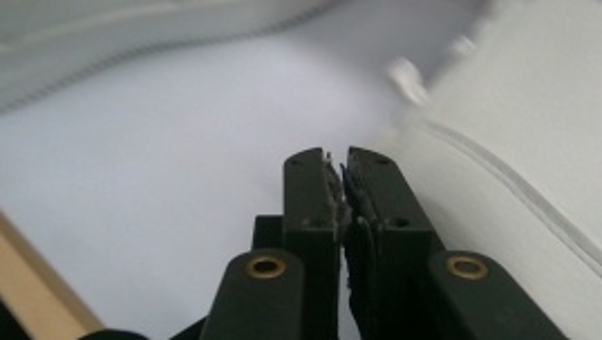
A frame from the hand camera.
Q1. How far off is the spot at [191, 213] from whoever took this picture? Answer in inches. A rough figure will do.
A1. Its depth is about 8 in.

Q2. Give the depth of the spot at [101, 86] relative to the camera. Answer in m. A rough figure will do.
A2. 0.26 m.

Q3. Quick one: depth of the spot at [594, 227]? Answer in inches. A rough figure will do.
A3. 4 in, roughly.

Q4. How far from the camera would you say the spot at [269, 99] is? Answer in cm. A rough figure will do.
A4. 25 cm.

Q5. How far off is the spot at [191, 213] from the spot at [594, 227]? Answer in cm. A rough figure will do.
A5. Estimated: 15 cm.

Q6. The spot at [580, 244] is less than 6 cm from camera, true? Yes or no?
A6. no

